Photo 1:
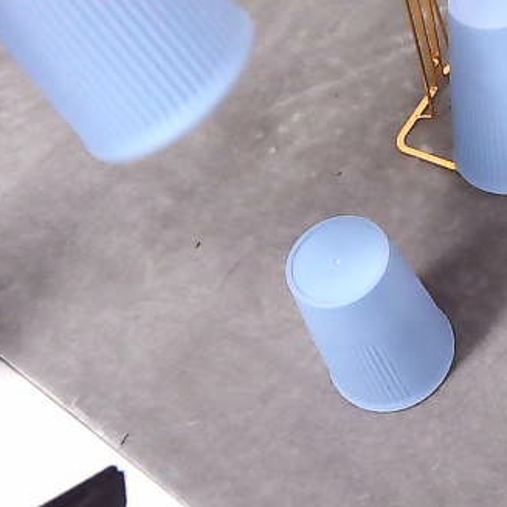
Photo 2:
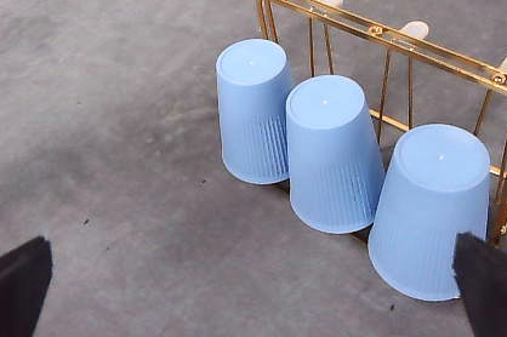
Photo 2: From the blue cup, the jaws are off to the left as seen in the photo.
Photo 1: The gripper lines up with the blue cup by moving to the right.
